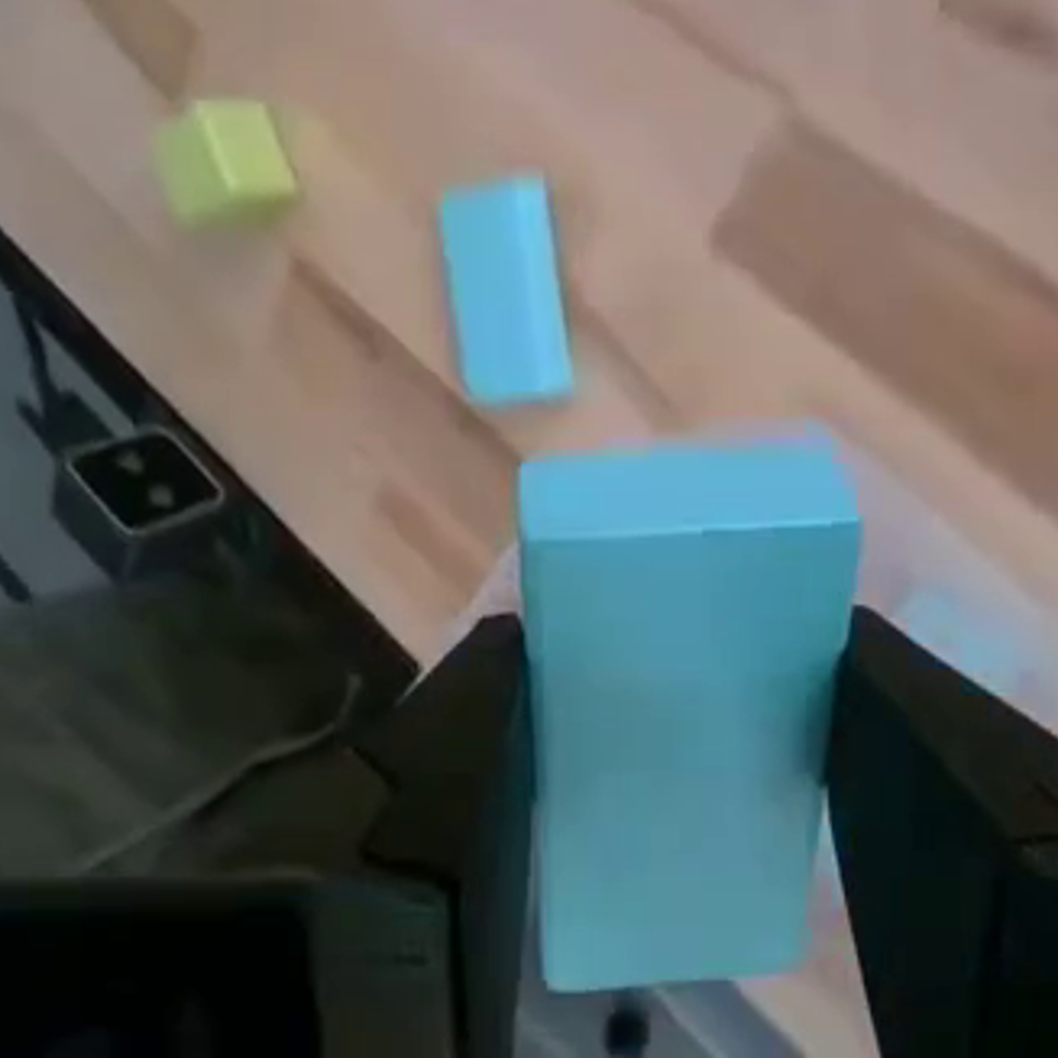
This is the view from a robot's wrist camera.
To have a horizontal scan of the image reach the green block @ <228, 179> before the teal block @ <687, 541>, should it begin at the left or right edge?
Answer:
left
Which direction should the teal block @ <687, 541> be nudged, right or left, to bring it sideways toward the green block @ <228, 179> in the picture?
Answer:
left
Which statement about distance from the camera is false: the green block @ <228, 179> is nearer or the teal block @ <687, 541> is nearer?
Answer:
the green block is nearer
